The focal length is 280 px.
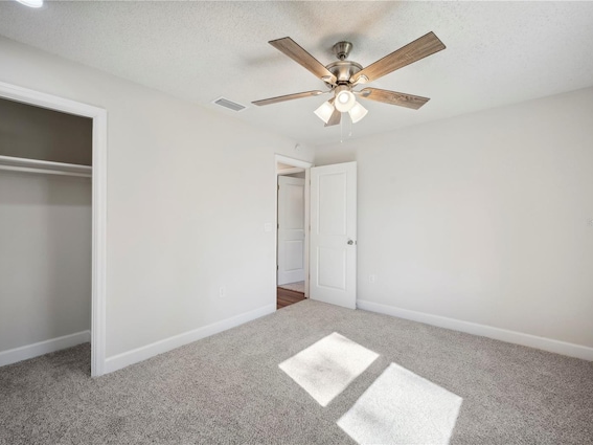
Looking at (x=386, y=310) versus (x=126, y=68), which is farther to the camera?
(x=386, y=310)

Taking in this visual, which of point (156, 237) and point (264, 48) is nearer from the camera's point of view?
point (264, 48)

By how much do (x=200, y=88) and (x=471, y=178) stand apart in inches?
118

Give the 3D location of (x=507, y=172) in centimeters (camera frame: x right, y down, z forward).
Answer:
(218, -52, 296)

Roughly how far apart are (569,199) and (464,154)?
1.01 m

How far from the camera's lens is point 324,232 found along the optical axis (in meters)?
4.30

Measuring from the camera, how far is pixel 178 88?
99.9 inches

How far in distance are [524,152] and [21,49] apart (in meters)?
4.33

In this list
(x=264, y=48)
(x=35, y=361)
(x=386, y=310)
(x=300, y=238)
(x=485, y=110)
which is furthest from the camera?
(x=300, y=238)

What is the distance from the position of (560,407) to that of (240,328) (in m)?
2.76

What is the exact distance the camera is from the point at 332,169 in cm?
420

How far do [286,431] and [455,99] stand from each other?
3166 millimetres

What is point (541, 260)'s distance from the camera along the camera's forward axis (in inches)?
110

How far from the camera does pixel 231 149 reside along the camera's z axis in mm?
3277

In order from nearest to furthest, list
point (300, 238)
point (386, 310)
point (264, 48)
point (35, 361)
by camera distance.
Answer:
point (264, 48) → point (35, 361) → point (386, 310) → point (300, 238)

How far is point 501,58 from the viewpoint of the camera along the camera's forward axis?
209 cm

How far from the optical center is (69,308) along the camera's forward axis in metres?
2.73

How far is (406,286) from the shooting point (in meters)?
3.65

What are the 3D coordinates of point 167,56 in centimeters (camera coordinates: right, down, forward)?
(-95, -123, 205)

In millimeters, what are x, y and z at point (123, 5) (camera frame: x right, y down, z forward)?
(-981, -1228, 1566)

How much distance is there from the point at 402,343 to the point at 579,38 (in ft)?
9.02

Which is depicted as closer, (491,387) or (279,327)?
(491,387)

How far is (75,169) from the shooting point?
2.51 meters
